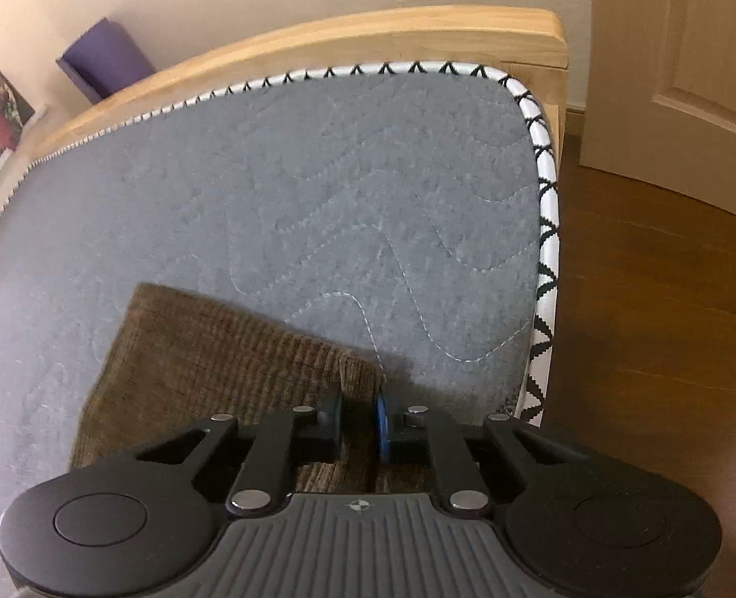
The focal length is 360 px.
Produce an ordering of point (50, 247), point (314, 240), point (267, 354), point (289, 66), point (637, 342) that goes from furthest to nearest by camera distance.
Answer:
1. point (637, 342)
2. point (50, 247)
3. point (289, 66)
4. point (314, 240)
5. point (267, 354)

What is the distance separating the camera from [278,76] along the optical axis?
0.363 meters

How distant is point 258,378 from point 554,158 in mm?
231

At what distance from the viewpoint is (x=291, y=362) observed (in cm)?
17.1

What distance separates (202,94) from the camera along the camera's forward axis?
0.419 metres

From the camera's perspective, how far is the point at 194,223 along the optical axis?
0.973ft

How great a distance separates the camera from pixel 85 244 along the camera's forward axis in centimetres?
36.8

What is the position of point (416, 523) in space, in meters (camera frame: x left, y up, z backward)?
(-0.008, -0.037, -0.052)

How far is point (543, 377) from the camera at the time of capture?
16.5cm

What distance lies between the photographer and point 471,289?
194mm

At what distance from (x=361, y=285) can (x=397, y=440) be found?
0.134m

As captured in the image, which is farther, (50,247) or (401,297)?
(50,247)

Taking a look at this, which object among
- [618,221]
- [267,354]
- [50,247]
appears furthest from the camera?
[618,221]

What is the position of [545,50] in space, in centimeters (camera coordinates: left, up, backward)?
(-15.3, 21.3, -23.6)

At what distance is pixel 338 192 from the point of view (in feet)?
0.841

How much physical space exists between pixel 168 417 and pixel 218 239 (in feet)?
0.493

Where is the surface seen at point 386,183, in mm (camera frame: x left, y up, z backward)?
(-13, 80, -246)

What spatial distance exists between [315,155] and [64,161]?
0.793 meters

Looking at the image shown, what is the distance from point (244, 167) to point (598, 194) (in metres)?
0.687

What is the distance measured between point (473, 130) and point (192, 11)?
0.904 meters

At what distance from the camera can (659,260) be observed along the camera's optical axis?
54.6 centimetres

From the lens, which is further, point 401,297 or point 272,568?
point 401,297

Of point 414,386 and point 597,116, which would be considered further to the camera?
point 597,116
